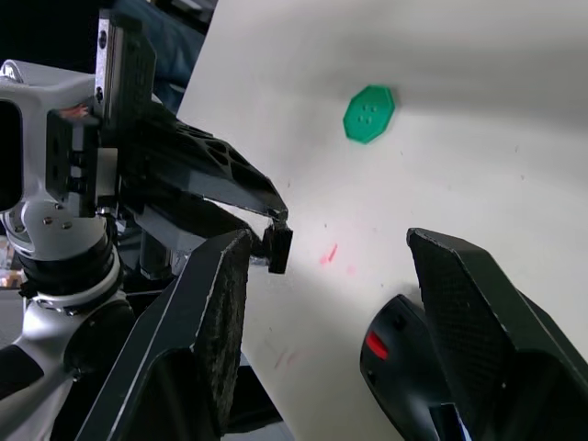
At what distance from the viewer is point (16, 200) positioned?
5.64 inches

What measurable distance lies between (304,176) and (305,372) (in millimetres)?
159

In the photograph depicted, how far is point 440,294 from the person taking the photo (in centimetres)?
8.2

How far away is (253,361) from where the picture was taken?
1.044 ft

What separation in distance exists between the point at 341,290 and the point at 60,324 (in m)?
0.231

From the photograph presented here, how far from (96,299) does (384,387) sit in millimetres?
237

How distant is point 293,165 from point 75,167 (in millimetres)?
217

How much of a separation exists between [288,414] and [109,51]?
261 millimetres

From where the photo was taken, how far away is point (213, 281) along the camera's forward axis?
0.069 m

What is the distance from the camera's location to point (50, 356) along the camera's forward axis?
29.9 centimetres

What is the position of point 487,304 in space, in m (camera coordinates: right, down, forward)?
(0.035, 0.015, 0.064)

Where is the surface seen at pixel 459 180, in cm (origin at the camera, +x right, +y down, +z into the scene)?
(9.7, -2.2, 20.8)

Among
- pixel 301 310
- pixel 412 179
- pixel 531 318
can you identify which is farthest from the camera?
pixel 301 310

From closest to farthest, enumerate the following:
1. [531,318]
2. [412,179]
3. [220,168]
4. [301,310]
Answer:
1. [531,318]
2. [220,168]
3. [412,179]
4. [301,310]

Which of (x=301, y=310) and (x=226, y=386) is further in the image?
(x=301, y=310)

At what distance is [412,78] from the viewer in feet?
0.820

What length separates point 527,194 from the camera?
17.9 cm

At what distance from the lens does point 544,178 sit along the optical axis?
0.574ft

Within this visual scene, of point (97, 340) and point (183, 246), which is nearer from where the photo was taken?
point (183, 246)

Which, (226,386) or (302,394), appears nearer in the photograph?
(226,386)

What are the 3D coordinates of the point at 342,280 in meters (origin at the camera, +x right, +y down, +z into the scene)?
(0.035, 0.045, 0.260)

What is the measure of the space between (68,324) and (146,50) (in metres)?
0.256

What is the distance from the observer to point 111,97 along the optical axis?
0.433 ft
